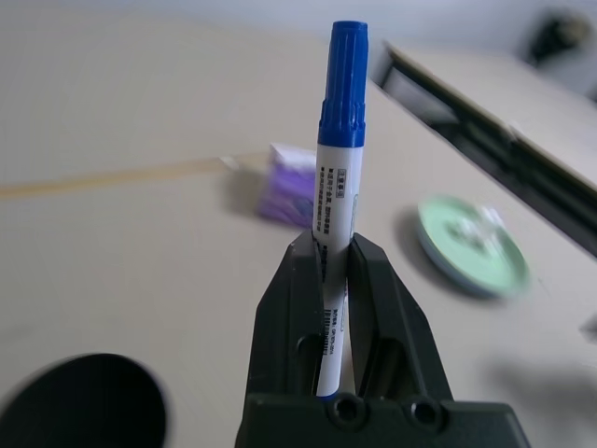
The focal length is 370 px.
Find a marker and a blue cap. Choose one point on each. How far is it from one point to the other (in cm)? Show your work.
Marker: at (340, 140), depth ≈ 11.0 cm
Blue cap: at (342, 109), depth ≈ 10.8 cm
Offset in the image plane ≈ 0.9 cm
Depth offset = 11.0 - 10.8 = 0.2 cm
Straight-line distance = sqrt(offset in the image plane^2 + depth offset^2) = sqrt(0.9^2 + 0.2^2) = 0.9 cm
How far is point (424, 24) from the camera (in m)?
1.266
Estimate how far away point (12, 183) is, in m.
0.390
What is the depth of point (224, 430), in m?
0.296
